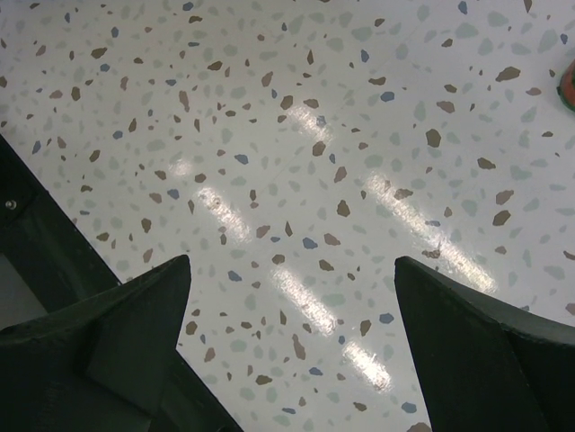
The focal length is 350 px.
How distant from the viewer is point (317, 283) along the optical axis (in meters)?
0.417

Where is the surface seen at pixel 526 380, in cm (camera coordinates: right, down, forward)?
(4.3, 2.9, 6.5)

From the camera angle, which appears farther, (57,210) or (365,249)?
(57,210)

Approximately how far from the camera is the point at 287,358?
0.420 metres

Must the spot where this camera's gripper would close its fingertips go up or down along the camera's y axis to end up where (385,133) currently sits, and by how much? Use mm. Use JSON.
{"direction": "up", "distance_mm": 119}

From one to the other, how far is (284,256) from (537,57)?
0.353 meters

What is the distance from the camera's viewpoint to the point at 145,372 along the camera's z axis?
10.5 centimetres

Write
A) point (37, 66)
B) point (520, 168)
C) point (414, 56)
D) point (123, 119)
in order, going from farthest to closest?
point (37, 66), point (123, 119), point (414, 56), point (520, 168)

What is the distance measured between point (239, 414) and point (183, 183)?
11.71 inches

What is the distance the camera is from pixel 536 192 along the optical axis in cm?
37.0

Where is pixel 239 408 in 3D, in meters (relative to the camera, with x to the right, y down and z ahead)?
(-0.068, 0.229, 0.431)

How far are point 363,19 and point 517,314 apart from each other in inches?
16.70

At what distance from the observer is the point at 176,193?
0.461 meters

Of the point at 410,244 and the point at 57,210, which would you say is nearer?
the point at 410,244

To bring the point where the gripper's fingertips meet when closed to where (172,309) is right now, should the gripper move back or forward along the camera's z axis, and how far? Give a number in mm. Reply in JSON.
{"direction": "back", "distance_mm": 21}

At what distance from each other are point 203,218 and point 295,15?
27.7 centimetres

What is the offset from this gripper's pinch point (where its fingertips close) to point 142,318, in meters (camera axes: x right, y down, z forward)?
(-0.043, 0.010, -0.046)

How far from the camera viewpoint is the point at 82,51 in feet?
1.649

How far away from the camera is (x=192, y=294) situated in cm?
45.0

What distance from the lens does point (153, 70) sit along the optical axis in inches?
18.73

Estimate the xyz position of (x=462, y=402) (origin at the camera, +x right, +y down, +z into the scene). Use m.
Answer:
(0.043, 0.046, 0.090)

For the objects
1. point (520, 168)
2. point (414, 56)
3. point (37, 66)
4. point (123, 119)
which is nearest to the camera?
point (520, 168)

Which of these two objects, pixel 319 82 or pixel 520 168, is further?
pixel 319 82

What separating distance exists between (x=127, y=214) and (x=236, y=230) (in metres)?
0.160

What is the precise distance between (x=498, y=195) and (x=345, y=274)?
0.186 metres

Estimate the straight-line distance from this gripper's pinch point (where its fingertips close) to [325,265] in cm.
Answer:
27.1

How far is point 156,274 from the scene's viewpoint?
118 mm
